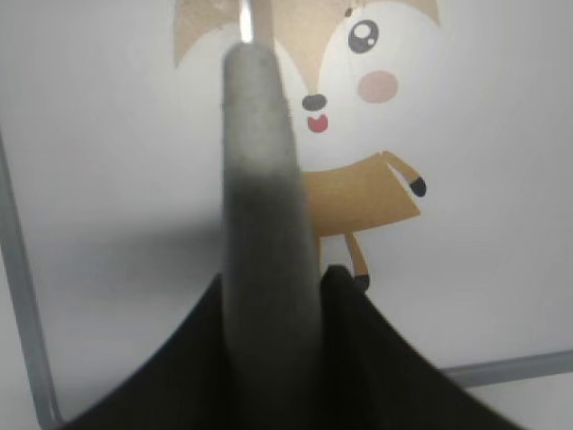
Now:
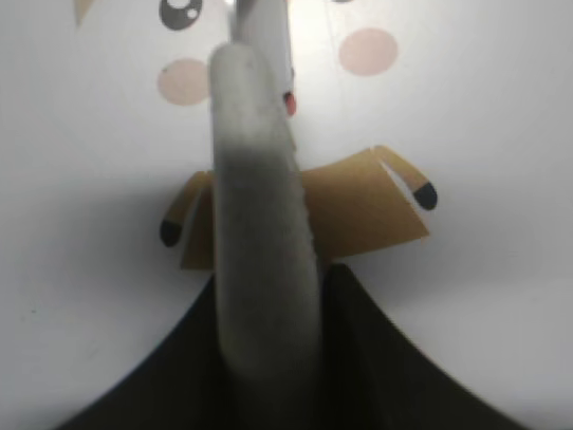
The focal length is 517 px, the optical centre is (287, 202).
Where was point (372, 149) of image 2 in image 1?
[381, 154]
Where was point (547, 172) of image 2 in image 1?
[500, 170]
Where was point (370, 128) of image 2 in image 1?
[378, 139]
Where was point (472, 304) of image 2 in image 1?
[451, 265]
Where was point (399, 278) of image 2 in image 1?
[399, 247]
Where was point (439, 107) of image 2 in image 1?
[426, 125]
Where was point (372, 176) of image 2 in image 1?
[380, 173]
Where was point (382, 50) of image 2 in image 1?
[386, 85]
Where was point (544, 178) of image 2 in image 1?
[498, 174]
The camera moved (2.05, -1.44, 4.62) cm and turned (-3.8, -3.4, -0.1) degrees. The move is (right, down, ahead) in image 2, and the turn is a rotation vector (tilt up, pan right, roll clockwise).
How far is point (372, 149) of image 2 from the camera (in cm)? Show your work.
In image 1: (381, 154)
Lens distortion: small
With the camera's turn undone = (381, 154) rotated by (3.8, 3.4, 0.1) degrees = (414, 118)
Shift in x = 414 - 372 = 42 px
Pixels from centre = 414 - 287 = 127 px
Depth = (focal length * move right - pixels from centre * move ahead) / shift = (517 * 2.05 - 127 * 4.62) / 42 = (1059.85 - 586.74) / 42 = 473.11 / 42 = 11.3 cm
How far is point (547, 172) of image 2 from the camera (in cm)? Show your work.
In image 1: (500, 170)
Lens distortion: small
With the camera's turn undone = (500, 170) rotated by (3.8, 3.4, 0.1) degrees = (538, 134)
Shift in y = 134 - 172 = -38 px
Pixels from centre = 134 - 202 = -68 px
Depth = (focal length * move down - pixels from centre * move ahead) / shift = (517 * (-1.44) - (-68) * 4.62) / (-38) = (-744.48 - (-314.16)) / (-38) = -430.32 / (-38) = 11.3 cm
